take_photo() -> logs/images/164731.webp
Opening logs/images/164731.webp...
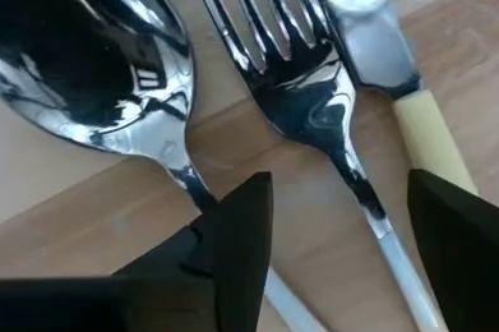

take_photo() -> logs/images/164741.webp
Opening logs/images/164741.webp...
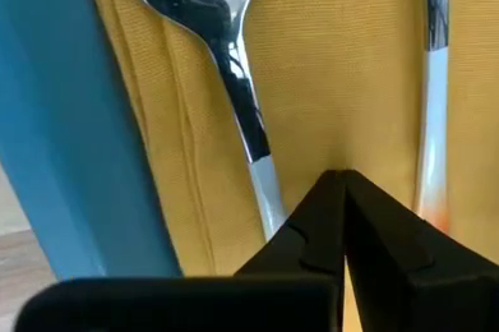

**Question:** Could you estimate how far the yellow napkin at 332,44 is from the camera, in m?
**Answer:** 0.096

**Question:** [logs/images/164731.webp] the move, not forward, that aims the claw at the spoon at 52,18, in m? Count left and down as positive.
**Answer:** 0.060, -0.045

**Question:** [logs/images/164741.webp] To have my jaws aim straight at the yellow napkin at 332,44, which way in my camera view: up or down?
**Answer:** up

